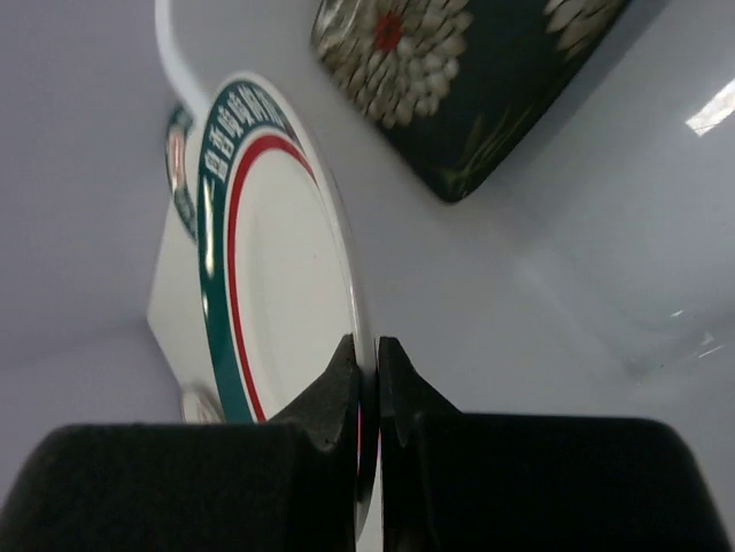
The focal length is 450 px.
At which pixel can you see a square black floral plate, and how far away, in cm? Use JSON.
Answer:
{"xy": [482, 82], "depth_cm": 28.1}

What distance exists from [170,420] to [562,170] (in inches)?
36.66

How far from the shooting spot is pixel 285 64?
1.094 feet

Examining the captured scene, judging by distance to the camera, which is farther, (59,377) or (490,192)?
(59,377)

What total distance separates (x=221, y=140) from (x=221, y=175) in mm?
20

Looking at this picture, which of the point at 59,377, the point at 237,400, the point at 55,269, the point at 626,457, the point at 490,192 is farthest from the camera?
the point at 59,377

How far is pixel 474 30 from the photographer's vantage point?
0.917 ft

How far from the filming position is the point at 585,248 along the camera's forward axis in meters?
0.28

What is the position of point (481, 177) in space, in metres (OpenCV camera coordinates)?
(0.070, -0.065, 0.289)

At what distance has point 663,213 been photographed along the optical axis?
248mm

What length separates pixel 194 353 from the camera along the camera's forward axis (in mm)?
830

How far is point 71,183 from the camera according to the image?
614 millimetres

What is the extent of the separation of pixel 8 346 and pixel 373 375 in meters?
0.97

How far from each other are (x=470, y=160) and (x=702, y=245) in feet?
0.45

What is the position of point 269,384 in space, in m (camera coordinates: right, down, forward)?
(-0.057, 0.057, 0.246)

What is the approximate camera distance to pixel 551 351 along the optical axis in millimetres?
297

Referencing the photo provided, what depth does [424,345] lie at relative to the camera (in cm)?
24.9

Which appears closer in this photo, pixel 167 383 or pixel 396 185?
pixel 396 185
